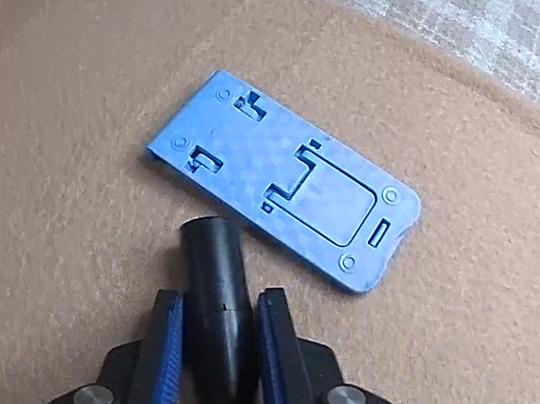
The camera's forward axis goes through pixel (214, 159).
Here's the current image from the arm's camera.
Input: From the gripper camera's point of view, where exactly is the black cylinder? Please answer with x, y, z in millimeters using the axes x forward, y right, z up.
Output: (121, -1, -21)
